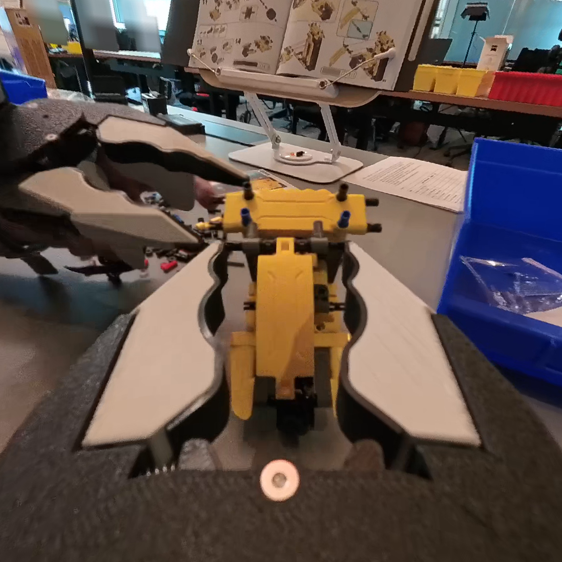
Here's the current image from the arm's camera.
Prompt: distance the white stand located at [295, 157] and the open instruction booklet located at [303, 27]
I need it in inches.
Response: ~8 in

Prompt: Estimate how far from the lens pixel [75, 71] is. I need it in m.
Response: ~3.59 m

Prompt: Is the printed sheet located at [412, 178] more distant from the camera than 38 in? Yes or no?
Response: No

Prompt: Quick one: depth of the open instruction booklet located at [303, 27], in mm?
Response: ~431 mm

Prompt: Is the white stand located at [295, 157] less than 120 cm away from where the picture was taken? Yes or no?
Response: Yes

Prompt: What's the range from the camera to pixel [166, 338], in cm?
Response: ~9 cm

